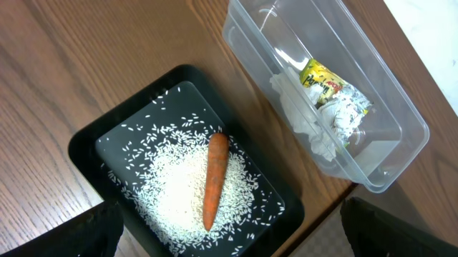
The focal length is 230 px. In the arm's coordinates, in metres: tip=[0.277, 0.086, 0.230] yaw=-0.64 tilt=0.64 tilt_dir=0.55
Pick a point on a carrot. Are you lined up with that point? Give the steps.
Carrot: at (218, 145)
Spot straight below the gripper: (184, 174)
Error right in the image ≈ 0.043 m
Error up in the image ≈ 0.039 m
Image right, in the arm's axes = (cos(yaw), sin(yaw)) = (cos(-0.64), sin(-0.64)) = (0.802, -0.597)
Image up, in the arm's axes = (-sin(yaw), cos(yaw)) = (0.597, 0.802)
Move = error right × image right + error up × image up = 0.043 × (0.802, -0.597) + 0.039 × (0.597, 0.802) = (0.058, 0.006) m
Target = tip + move = (0.277, 0.086) + (0.058, 0.006) = (0.335, 0.092) m
Distance to move = √(0.058² + 0.006²) = 0.058 m
Lined up (within 0.02 m)? 0.058 ≥ 0.02, so no
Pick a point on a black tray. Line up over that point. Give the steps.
Black tray: at (94, 150)
Spot straight below the gripper: (184, 174)
Error right in the image ≈ -0.114 m
Error up in the image ≈ 0.031 m
Image right, in the arm's axes = (cos(yaw), sin(yaw)) = (cos(-0.64), sin(-0.64)) = (0.802, -0.597)
Image up, in the arm's axes = (-sin(yaw), cos(yaw)) = (0.597, 0.802)
Move = error right × image right + error up × image up = -0.114 × (0.802, -0.597) + 0.031 × (0.597, 0.802) = (-0.073, 0.093) m
Target = tip + move = (0.277, 0.086) + (-0.073, 0.093) = (0.204, 0.179) m
Distance to move = √((-0.073)² + 0.093²) = 0.118 m
Lined up to begin with (within 0.02 m)? 0.118 ≥ 0.02, so no
